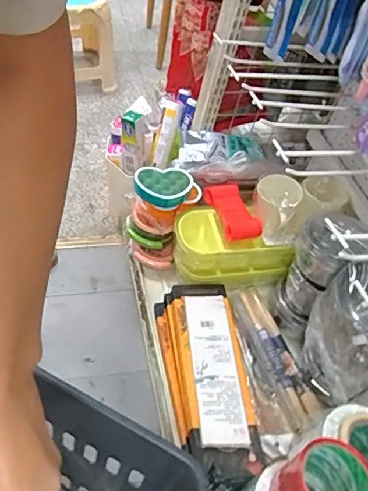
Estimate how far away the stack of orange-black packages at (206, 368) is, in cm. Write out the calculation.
Edge pixels: (187, 285), (222, 450)
Physical size ≈ 30.2 cm
Size in pixels = sqrt((222 - 187)^2 + (450 - 285)^2) = 169 px
Focal length ≈ 460 px
Distance = focal length * physical size / size in pixels = 460 * 30.2 / 169 = 82.2 cm
